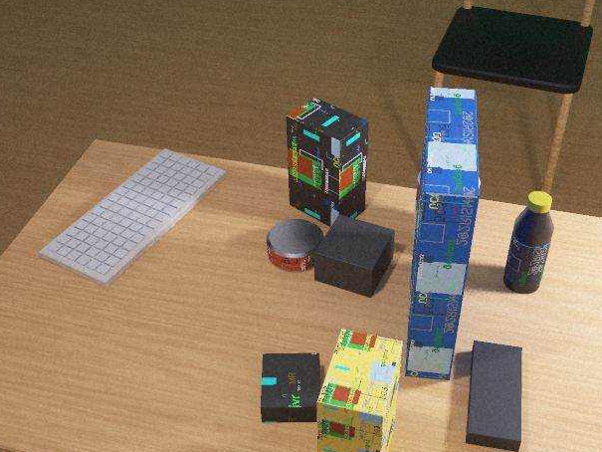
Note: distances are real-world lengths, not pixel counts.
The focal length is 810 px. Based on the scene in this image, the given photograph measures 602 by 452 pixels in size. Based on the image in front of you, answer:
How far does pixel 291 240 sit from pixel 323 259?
0.073m

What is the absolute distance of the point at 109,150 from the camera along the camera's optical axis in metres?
1.413

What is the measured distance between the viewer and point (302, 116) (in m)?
1.177

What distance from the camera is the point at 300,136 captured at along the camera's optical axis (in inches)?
46.58

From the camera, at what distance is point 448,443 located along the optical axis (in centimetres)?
95.4

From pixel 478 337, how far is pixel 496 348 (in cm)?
4.7

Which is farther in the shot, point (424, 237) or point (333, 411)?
point (424, 237)

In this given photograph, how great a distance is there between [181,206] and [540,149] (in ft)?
6.259

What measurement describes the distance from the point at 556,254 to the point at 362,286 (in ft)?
0.994

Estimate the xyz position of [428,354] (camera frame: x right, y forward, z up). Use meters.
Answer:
(0.157, 0.996, -0.159)

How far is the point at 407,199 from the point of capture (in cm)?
129.6

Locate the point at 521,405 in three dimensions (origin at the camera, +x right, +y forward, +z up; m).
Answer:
(0.272, 0.992, -0.221)

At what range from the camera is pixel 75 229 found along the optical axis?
1231mm

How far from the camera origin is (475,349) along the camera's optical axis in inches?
40.63

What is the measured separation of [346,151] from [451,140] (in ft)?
0.911

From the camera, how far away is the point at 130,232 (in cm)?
122.3

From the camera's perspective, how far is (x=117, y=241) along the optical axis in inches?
47.58

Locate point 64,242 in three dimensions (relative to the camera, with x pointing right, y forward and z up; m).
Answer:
(-0.354, 1.209, -0.025)

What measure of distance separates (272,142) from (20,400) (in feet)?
6.532
